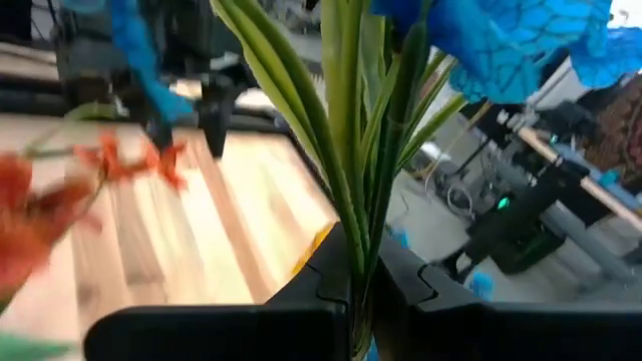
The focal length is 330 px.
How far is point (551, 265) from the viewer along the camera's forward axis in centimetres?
303.3

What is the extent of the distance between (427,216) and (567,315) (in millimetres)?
2560

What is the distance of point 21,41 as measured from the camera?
0.551 m

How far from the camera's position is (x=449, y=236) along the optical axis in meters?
2.414

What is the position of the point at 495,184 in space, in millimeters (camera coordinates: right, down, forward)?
(1445, 13, 2763)

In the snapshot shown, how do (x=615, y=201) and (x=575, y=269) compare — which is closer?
(x=615, y=201)

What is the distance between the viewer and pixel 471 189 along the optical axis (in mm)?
2926

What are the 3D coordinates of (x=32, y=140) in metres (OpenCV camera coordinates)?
(-0.393, -0.056, 0.430)

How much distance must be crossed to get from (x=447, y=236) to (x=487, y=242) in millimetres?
606

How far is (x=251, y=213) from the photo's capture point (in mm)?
528

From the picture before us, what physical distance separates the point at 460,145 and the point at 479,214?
34.85 inches

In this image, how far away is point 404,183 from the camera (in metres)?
2.690

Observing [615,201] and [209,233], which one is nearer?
[209,233]

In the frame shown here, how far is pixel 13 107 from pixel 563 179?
6.171ft

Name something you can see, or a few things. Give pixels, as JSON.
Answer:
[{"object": "blossoms", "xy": [502, 45]}]

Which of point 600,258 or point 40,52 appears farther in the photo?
point 600,258

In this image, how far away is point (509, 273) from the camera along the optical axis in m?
2.491

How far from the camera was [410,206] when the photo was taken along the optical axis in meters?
2.459
